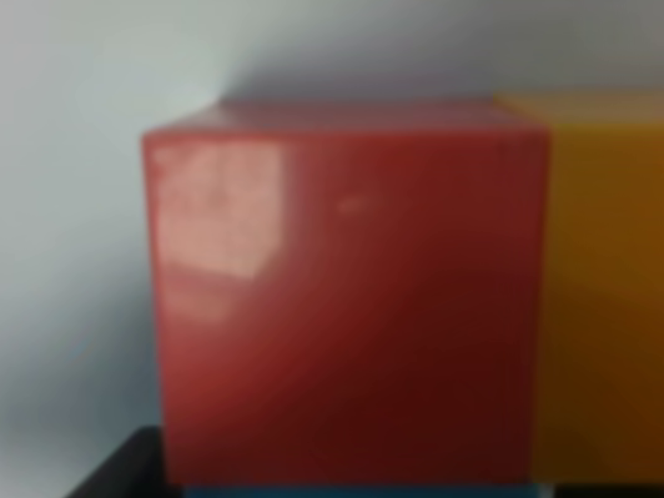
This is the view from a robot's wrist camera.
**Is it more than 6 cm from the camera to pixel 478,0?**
Yep

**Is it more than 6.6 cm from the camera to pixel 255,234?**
Yep

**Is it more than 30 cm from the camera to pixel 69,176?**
Nope

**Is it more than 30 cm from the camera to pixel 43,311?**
Nope

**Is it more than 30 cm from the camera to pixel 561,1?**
Nope

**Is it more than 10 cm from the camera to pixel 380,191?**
Nope

